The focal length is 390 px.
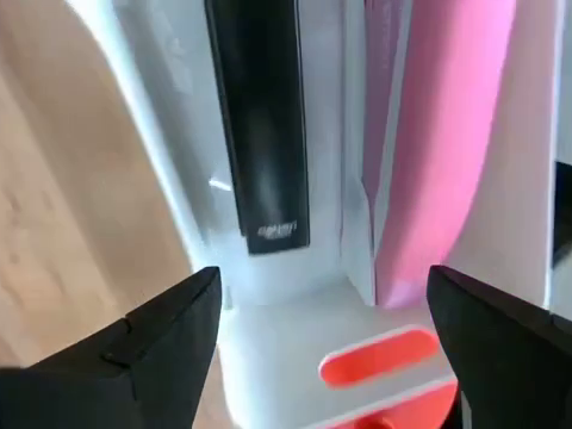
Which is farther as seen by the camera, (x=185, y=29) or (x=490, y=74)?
(x=185, y=29)

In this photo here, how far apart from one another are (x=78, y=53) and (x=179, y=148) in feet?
0.183

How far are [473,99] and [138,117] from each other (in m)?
0.137

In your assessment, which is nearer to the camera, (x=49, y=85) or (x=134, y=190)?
(x=49, y=85)

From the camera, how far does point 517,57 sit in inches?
4.81

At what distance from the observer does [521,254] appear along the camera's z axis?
0.515 feet

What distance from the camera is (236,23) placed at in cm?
13.5

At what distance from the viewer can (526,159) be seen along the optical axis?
138 millimetres

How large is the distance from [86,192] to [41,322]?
7.7 cm

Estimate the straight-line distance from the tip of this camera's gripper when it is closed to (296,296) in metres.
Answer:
0.113

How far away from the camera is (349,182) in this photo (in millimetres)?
186

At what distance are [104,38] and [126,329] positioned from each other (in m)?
0.138

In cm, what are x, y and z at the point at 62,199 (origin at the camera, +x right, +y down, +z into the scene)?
(-10.5, -0.7, 18.2)

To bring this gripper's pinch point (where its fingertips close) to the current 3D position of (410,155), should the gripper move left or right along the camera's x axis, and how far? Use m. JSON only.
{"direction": "right", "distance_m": 0.032}

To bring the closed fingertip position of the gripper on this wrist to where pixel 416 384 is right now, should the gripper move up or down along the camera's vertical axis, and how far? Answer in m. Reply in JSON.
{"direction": "down", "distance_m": 0.054}

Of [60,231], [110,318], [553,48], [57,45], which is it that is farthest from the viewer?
[110,318]

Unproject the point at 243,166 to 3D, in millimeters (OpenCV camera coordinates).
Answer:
(-17, -19, 155)

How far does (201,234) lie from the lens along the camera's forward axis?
0.650 ft

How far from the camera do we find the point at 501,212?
0.514 ft

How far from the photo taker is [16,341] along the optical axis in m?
0.202

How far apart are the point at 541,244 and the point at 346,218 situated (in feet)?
0.279

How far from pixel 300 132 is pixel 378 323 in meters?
0.102

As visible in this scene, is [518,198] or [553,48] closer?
[553,48]

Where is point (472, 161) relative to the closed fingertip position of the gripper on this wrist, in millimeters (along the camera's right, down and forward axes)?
(53, -38, 26)

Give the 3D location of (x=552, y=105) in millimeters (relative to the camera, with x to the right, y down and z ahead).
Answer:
(87, -36, 123)

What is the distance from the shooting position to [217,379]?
0.239 m

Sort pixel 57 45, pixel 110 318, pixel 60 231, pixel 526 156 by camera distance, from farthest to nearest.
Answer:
pixel 110 318 > pixel 60 231 > pixel 57 45 > pixel 526 156
